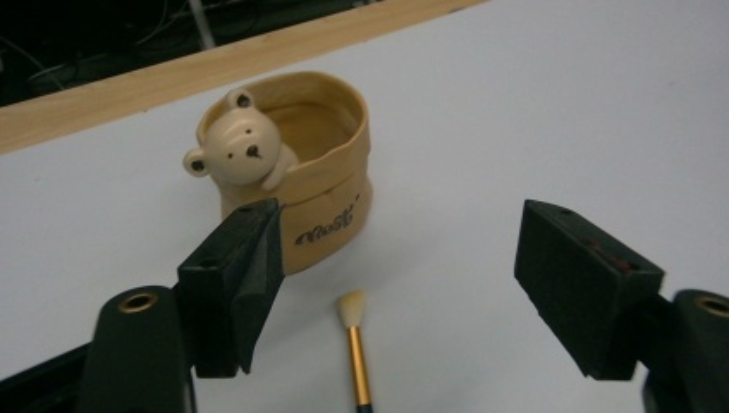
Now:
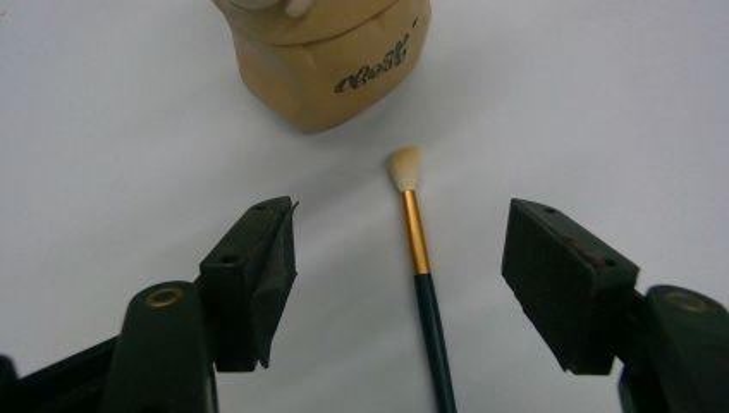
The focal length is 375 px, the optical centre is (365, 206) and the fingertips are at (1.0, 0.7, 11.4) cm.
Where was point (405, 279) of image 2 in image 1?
[348, 412]
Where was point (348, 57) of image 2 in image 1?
[305, 218]
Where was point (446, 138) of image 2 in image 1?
[386, 284]
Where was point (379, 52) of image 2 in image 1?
[329, 216]
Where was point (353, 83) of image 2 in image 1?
[310, 238]
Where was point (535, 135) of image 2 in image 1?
[460, 281]
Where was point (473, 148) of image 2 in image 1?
[409, 293]
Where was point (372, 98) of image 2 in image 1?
[325, 252]
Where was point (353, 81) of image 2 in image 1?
[310, 236]
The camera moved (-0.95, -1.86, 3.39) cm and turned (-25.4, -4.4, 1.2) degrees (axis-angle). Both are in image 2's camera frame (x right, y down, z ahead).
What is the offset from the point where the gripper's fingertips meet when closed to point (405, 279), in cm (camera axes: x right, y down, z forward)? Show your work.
Same point in image 1: (348, 412)
Lens distortion: small
Corrected for the turn = (348, 412) rotated by (25.4, 4.4, -1.2) degrees = (380, 228)
Shift in y = 228 - 279 = -51 px
Pixels from centre = 228 - 206 = 22 px
Depth = (focal length * move down - pixels from centre * move ahead) / shift = (375 * (-1.86) - 22 * 3.39) / (-51) = (-697.5 - 74.58) / (-51) = -772.08 / (-51) = 15.1 cm
Right of the camera = (x - centre x) * depth / focal length = (405 - 365) * 15.1 / 375 = 1.6 cm
Down from the camera = (y - centre y) * depth / focal length = (279 - 206) * 15.1 / 375 = 2.9 cm
Offset = (right, down, depth) - fingertips = (1.6, 2.9, 15.1) - (1.0, 0.7, 11.4) = (0.6, 2.2, 3.7) cm
Between the fingers? no
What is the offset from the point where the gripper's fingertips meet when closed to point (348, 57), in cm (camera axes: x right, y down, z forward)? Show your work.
Same point in image 1: (305, 218)
Lens distortion: small
Corrected for the turn = (305, 218) rotated by (25.4, 4.4, -1.2) degrees = (329, 44)
Shift in x = 329 - 348 = -19 px
Pixels from centre = 329 - 365 = -36 px
Depth = (focal length * move right - pixels from centre * move ahead) / shift = (375 * (-0.95) - (-36) * 3.39) / (-19) = (-356.25 - (-122.04)) / (-19) = -234.21 / (-19) = 12.3 cm
Right of the camera = (x - centre x) * depth / focal length = (348 - 365) * 12.3 / 375 = -0.6 cm
Down from the camera = (y - centre y) * depth / focal length = (57 - 206) * 12.3 / 375 = -4.9 cm
Offset = (right, down, depth) - fingertips = (-0.6, -4.9, 12.3) - (1.0, 0.7, 11.4) = (-1.6, -5.6, 0.9) cm
Between the fingers? no
